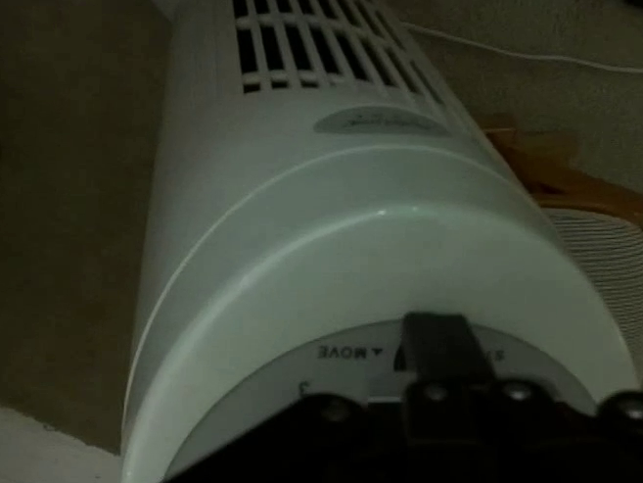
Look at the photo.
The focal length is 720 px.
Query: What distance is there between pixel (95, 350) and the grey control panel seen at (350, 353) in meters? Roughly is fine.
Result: Roughly 1.01 metres.
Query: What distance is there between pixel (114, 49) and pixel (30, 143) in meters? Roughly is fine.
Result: Roughly 0.17 metres.
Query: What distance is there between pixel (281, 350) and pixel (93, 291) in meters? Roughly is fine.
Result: Roughly 0.95 metres.
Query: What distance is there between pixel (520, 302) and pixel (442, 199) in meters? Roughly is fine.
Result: Roughly 0.03 metres.
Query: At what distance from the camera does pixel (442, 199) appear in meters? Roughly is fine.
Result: I'd estimate 0.16 metres.
